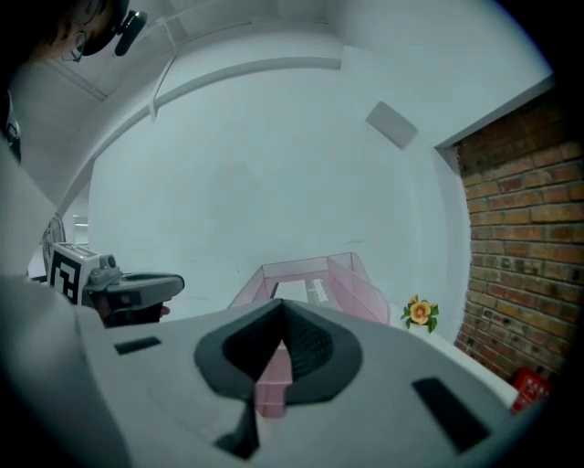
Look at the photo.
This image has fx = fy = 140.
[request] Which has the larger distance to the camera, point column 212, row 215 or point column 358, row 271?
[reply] point column 212, row 215
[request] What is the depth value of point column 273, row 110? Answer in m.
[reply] 0.500
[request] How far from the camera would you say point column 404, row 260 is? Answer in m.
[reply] 0.497
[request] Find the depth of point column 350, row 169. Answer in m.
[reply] 0.500
